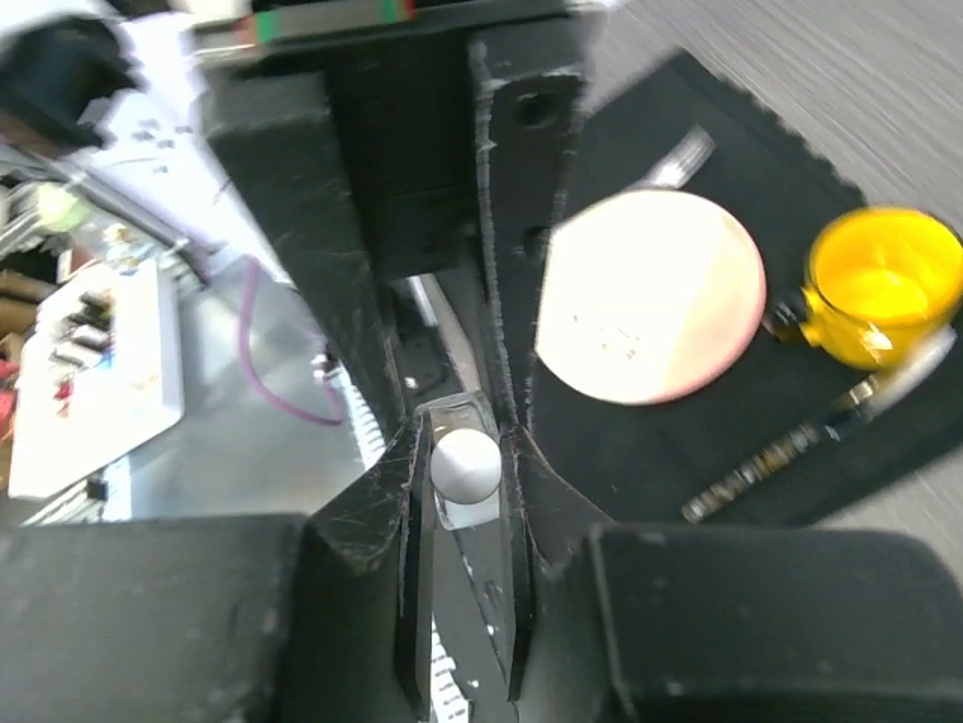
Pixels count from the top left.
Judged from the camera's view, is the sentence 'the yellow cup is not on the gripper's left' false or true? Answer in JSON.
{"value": "true"}
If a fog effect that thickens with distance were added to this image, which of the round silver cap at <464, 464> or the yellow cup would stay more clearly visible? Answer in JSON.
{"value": "the round silver cap"}
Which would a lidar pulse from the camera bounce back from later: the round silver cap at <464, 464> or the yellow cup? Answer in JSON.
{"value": "the yellow cup"}
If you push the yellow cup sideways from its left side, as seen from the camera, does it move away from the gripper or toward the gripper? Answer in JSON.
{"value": "away from the gripper"}
